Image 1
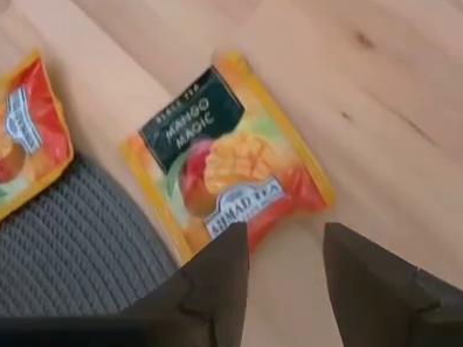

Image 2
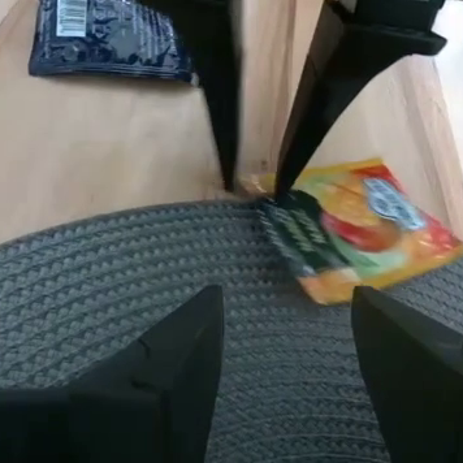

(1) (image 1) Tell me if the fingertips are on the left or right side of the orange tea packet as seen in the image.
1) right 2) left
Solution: 1) right
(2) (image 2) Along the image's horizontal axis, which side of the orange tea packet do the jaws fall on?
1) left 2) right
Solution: 1) left
